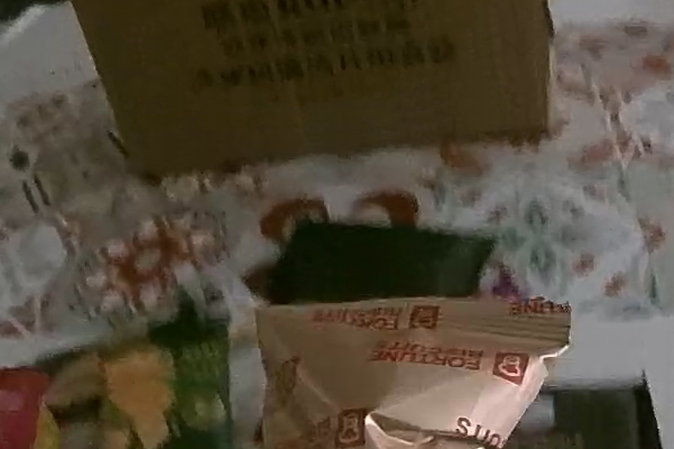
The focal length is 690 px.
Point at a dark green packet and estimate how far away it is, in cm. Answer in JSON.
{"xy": [384, 259], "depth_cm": 27.9}
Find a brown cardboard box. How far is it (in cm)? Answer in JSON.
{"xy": [328, 1], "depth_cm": 29.4}
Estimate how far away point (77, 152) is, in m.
0.427
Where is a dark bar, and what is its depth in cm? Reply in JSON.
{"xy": [597, 433], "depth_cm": 20.5}
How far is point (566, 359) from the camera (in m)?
0.242
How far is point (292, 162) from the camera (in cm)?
36.3
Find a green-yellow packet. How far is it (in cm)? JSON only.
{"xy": [165, 439], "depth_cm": 21.6}
